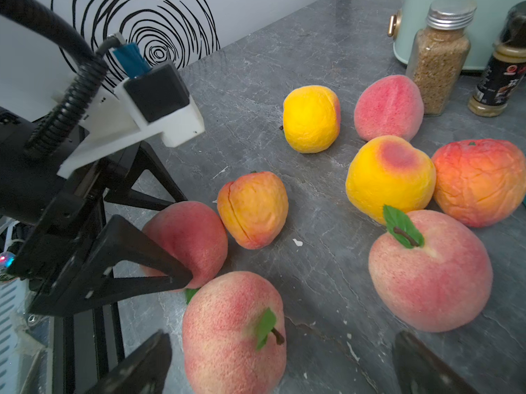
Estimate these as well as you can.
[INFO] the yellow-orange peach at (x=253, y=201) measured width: 6.6 cm
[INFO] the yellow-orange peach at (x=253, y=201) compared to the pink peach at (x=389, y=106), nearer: the yellow-orange peach
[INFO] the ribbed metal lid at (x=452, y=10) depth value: 23.1 cm
